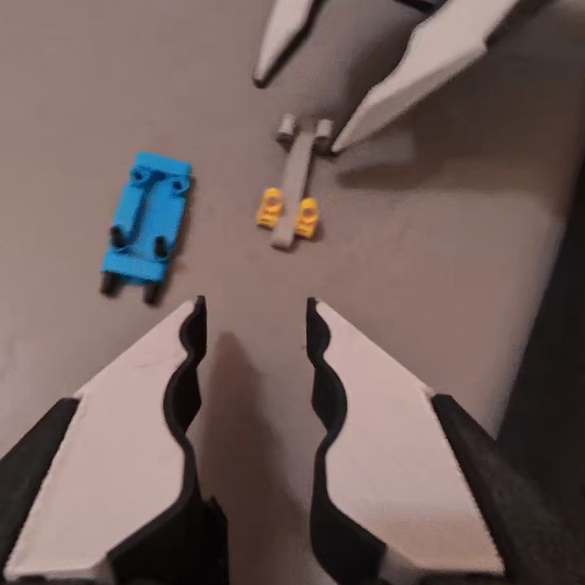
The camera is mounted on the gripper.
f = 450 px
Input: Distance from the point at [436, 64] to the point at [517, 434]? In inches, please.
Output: 5.6
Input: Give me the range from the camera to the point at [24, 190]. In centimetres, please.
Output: 17.7
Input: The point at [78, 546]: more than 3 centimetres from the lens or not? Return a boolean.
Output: true
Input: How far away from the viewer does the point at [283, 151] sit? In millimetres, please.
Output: 220
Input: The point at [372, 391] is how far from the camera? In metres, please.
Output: 0.094
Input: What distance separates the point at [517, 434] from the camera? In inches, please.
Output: 6.7
